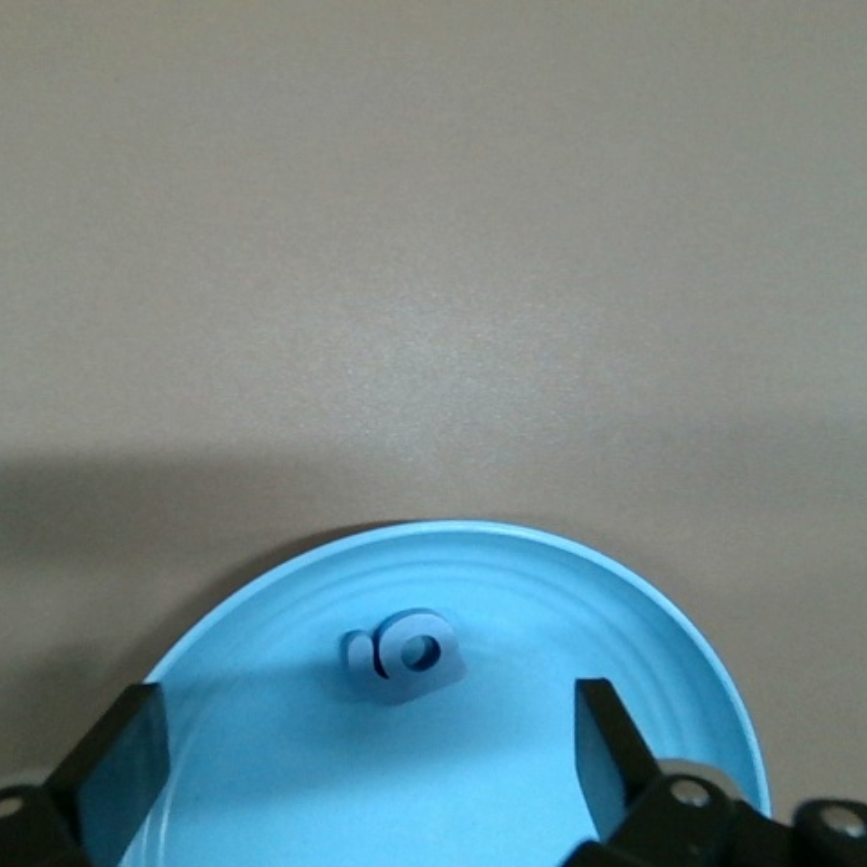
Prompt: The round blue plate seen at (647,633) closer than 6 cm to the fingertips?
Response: nope

